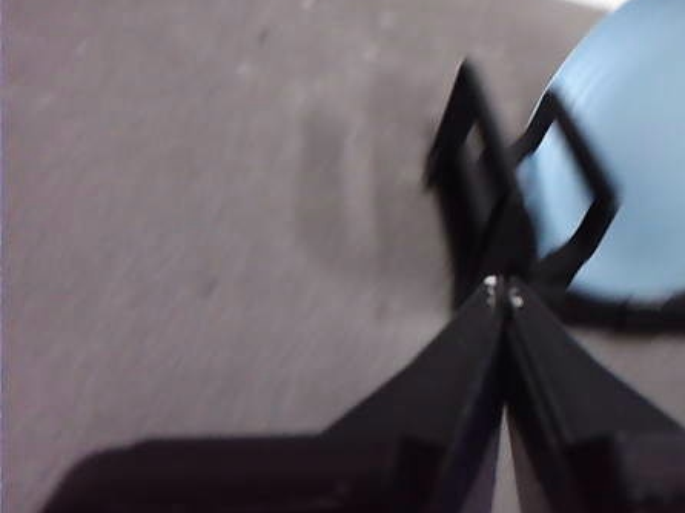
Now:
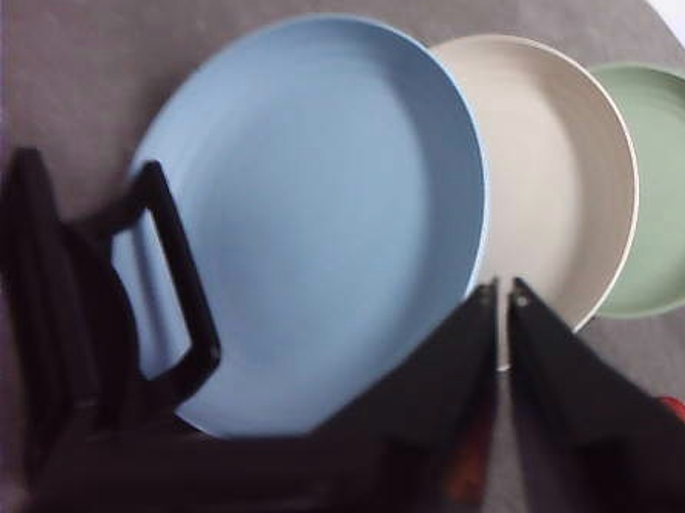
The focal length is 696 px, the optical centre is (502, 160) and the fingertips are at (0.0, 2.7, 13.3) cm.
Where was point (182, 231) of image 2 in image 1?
[582, 128]
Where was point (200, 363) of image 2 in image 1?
[604, 211]
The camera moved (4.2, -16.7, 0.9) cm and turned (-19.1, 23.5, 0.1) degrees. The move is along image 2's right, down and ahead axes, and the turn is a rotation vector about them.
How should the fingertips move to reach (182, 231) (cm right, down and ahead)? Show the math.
Match in image 1: (582, 128)
Lens distortion: small
Corrected for the turn = (582, 128) rotated by (19.1, -23.5, -0.1) degrees = (282, -127)
Disparity in y = -127 - 231 = -358 px
Pixels from centre = -127 - 160 = -287 px
Depth = (focal length × move down - pixels from centre × move ahead) / disparity = (696 × (-16.7) - (-287) × 0.9) / (-358) = (-11623.2 - (-258.3)) / (-358) = -11364.9 / (-358) = 31.7 cm
Right of the camera = (x - centre x) × depth / focal length = (182 - 502) × 31.7 / 696 = -14.6 cm
Down from the camera = (y - centre y) × depth / focal length = (231 - 160) × 31.7 / 696 = 3.2 cm
Offset = (right, down, depth) - fingertips = (-14.6, 3.2, 31.7) - (0.0, 2.7, 13.3) = (-14.6, 0.5, 18.4) cm
Between the fingers? no
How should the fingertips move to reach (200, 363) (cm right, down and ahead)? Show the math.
Match in image 1: (604, 211)
Lens distortion: small
Corrected for the turn = (604, 211) rotated by (19.1, -23.5, -0.1) degrees = (309, -31)
Disparity in y = -31 - 363 = -394 px
Pixels from centre = -31 - 160 = -191 px
Depth = (focal length × move down - pixels from centre × move ahead) / disparity = (696 × (-16.7) - (-191) × 0.9) / (-394) = (-11623.2 - (-171.9)) / (-394) = -11451.3 / (-394) = 29.1 cm
Right of the camera = (x - centre x) × depth / focal length = (200 - 502) × 29.1 / 696 = -12.6 cm
Down from the camera = (y - centre y) × depth / focal length = (363 - 160) × 29.1 / 696 = 8.5 cm
Offset = (right, down, depth) - fingertips = (-12.6, 8.5, 29.1) - (0.0, 2.7, 13.3) = (-12.6, 5.8, 15.8) cm
Between the fingers? no
